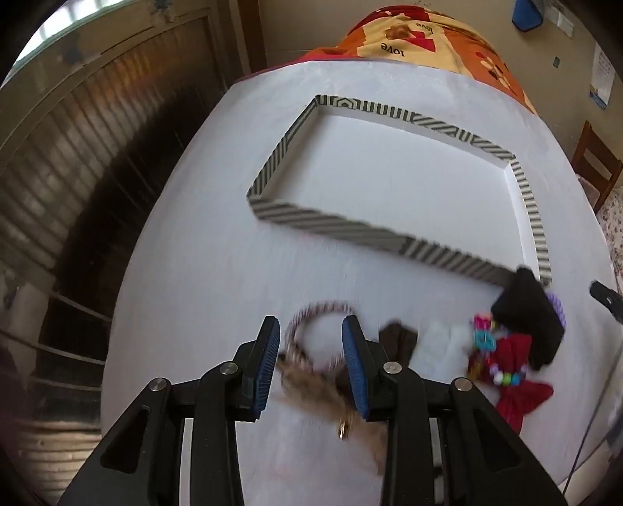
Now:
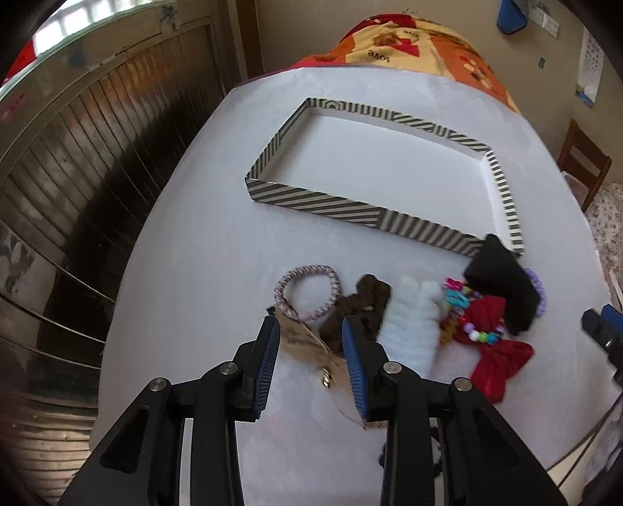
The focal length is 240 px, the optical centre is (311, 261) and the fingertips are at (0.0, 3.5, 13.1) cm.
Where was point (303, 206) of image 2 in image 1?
[315, 228]
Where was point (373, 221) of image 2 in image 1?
[396, 248]
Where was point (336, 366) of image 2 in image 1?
[351, 419]
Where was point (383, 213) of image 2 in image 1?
[409, 240]
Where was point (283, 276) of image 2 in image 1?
[295, 316]
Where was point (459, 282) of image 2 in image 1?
[487, 319]
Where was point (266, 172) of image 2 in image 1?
[271, 185]
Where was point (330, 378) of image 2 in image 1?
[346, 430]
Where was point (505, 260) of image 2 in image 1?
[534, 294]
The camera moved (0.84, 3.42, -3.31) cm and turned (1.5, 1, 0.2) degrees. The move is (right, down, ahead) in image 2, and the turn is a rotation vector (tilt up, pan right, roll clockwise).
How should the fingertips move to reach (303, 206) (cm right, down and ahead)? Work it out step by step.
In image 1: (315, 228)
Lens distortion: small
Without the rotation = (315, 228) rotated by (-1.5, -1, -0.2) degrees = (311, 234)
Disparity in y = 234 - 206 = 28 px
Pixels from centre = 234 - 261 = -27 px
Depth = (focal length · move down - pixels from centre · move ahead) / disparity = (240 · 3.42 - (-27) · (-3.31)) / 28 = (820.8 - 89.37) / 28 = 731.43 / 28 = 26.1 cm
Right of the camera = (x - centre x) · depth / focal length = (303 - 311) · 26.1 / 240 = -0.9 cm
Down from the camera = (y - centre y) · depth / focal length = (206 - 261) · 26.1 / 240 = -6.0 cm
From the fingertips = (right, down, depth) - fingertips = (-0.9, -6.0, 26.1) - (0.0, 3.5, 13.1) = (-0.9, -9.5, 13.0) cm
Would the fingertips close on that exact spot? no
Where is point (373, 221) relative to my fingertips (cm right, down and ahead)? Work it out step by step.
In image 1: (396, 248)
Lens distortion: small
Without the rotation = (396, 248) rotated by (-1.5, -1, -0.2) degrees = (391, 254)
Disparity in y = 254 - 221 = 33 px
Pixels from centre = 254 - 261 = -7 px
Depth = (focal length · move down - pixels from centre · move ahead) / disparity = (240 · 3.42 - (-7) · (-3.31)) / 33 = (820.8 - 23.17) / 33 = 797.63 / 33 = 24.2 cm
Right of the camera ≈ 6.5 cm
Down from the camera ≈ -4.1 cm
From the fingertips = (right, down, depth) - fingertips = (6.5, -4.1, 24.2) - (0.0, 3.5, 13.1) = (6.5, -7.6, 11.1) cm
Would the fingertips close on that exact spot? no
